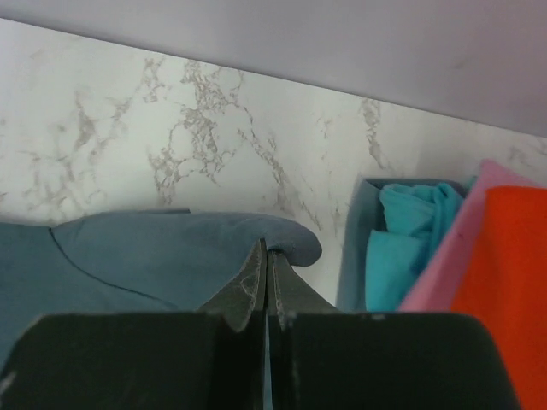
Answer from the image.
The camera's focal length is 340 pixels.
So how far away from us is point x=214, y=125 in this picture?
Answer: 30.4 cm.
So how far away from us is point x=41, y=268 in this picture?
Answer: 30.7 cm.
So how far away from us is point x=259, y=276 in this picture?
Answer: 10.4 cm.
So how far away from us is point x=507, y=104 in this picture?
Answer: 28.5 cm.
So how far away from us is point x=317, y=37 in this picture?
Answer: 24.5 cm.
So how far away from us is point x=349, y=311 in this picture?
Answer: 29.1 cm.
